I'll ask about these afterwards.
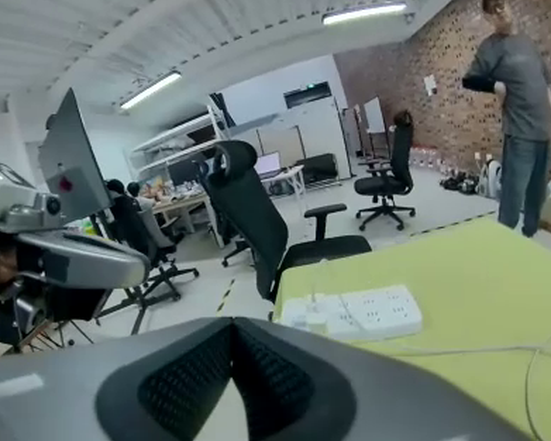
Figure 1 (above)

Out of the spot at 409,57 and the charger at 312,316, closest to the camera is the charger at 312,316.
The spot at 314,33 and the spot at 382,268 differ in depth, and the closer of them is the spot at 382,268.
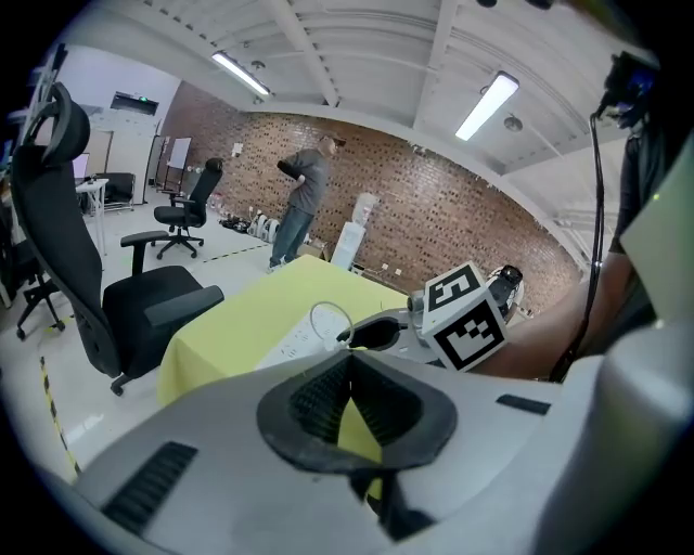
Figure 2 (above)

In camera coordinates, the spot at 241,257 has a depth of 1.93 metres.
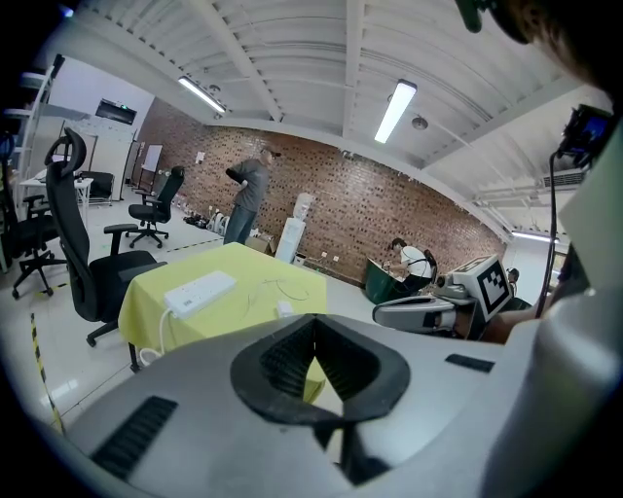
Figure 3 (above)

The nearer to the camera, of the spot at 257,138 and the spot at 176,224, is the spot at 176,224.
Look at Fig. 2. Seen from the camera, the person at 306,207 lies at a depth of 1.62 metres.
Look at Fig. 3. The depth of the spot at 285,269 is 0.77 metres.
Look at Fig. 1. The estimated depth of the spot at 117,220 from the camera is 1.42 metres.
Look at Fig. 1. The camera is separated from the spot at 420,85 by 3.19 metres.
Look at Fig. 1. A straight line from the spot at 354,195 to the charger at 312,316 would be 3.35 metres long.
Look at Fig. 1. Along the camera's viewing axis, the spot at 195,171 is 3.12 metres out.
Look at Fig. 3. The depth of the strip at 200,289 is 0.35 metres.
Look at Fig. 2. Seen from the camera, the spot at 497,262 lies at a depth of 2.36 metres.
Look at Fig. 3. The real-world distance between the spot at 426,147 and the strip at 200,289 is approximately 3.43 metres.
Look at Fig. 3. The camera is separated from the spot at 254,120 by 2.64 metres.
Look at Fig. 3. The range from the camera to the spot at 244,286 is 0.50 metres.
